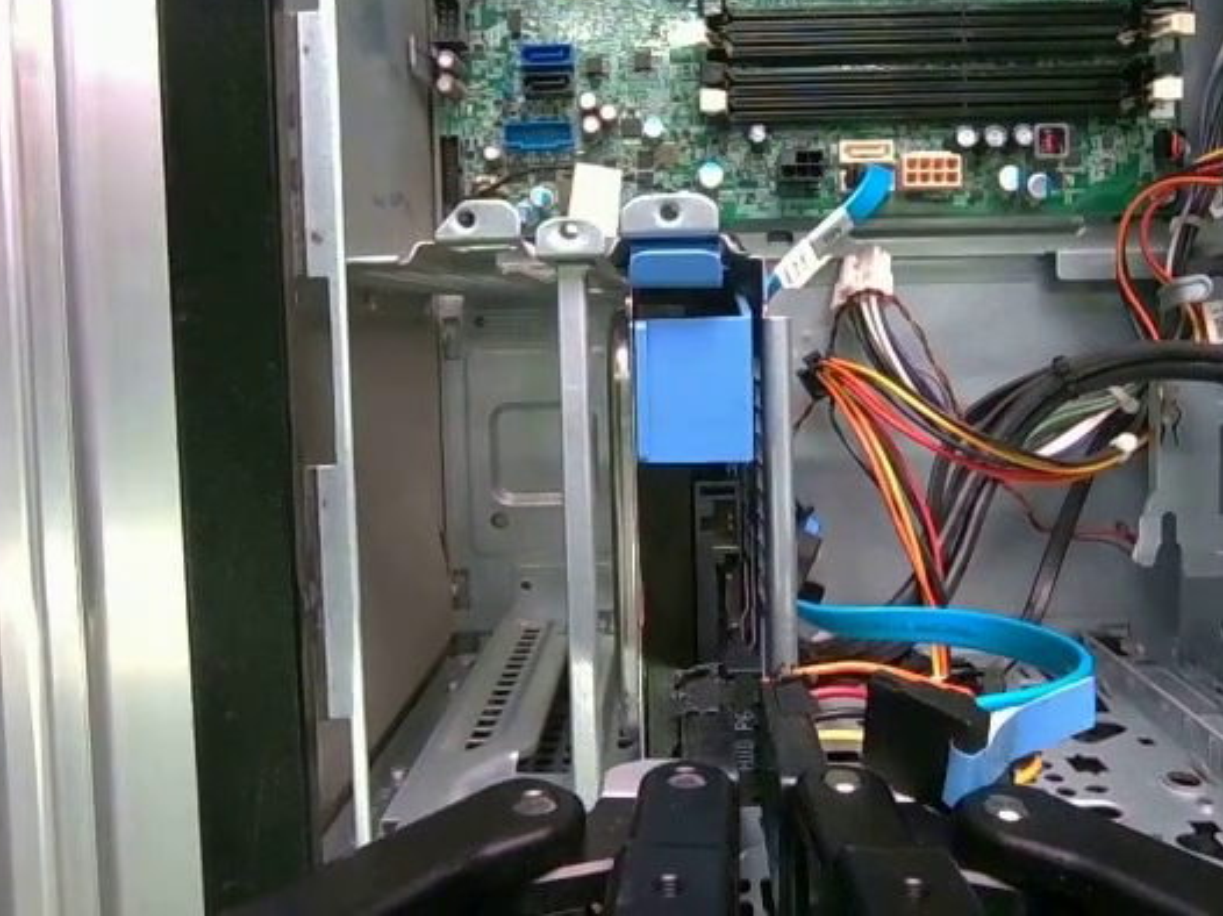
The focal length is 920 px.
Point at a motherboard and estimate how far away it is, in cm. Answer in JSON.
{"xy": [745, 3], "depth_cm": 30.4}
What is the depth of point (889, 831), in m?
0.101
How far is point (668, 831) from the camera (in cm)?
10.1
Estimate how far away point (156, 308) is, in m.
0.329
